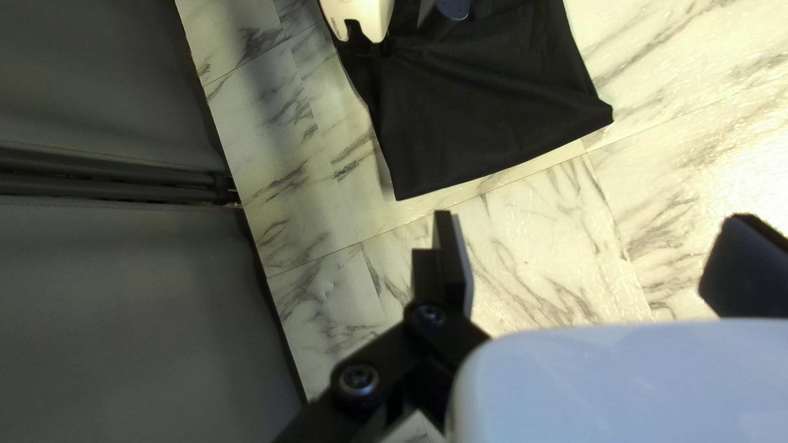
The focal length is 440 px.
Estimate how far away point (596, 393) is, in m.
0.066
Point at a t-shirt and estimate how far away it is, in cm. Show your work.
Pixel: (492, 115)
Opposite edges: (370, 117), (572, 35)
Span in pixels = √((572 - 370)² + (117 - 35)²) = 218 px
Physical span ≈ 25.9 cm
Depth = focal length × physical span / span in pixels = 440 × 25.9 / 218 = 52.3 cm
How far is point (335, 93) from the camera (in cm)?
61.3
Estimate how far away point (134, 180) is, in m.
0.527
